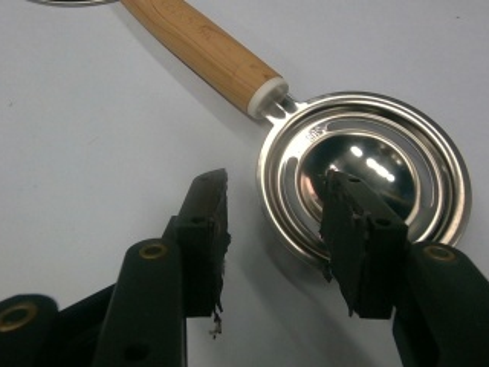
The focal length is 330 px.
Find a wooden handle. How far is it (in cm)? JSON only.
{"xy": [200, 46], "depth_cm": 13.9}
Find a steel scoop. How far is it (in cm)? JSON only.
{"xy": [379, 153], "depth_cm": 12.3}
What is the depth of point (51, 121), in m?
0.151
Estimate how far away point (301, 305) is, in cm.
11.4
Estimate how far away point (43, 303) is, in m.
0.057
